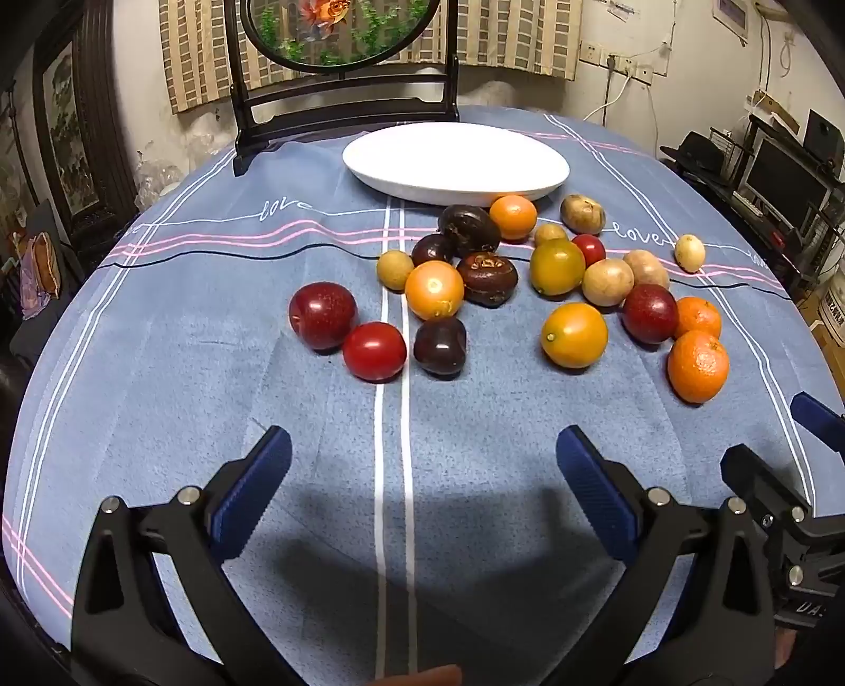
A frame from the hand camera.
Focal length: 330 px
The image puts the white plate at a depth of 0.35 m.
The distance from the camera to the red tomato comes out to 0.16 m.
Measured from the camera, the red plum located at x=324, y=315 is 0.17 m away.
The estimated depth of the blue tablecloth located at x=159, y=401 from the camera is 0.15 m.
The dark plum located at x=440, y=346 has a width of 0.03 m.
